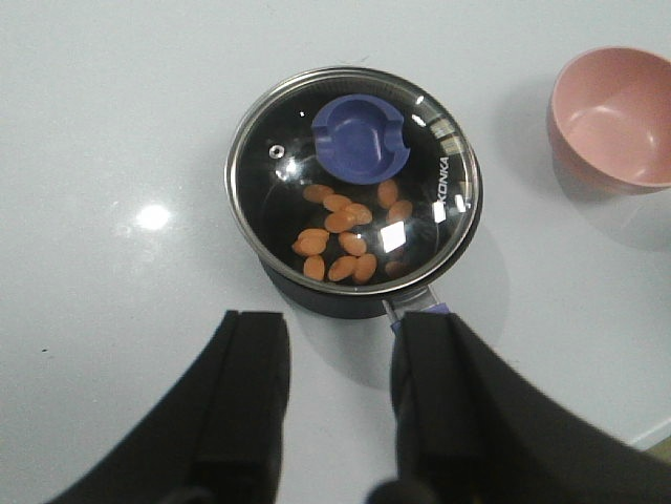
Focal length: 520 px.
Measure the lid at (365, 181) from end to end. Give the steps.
Actual size ~ 17.3 cm
Endpoints: (226, 181), (479, 181)
Size in the image = 479 - 226 = 253 px
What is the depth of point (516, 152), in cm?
47.7
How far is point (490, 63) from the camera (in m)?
0.52
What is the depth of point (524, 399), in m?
0.09
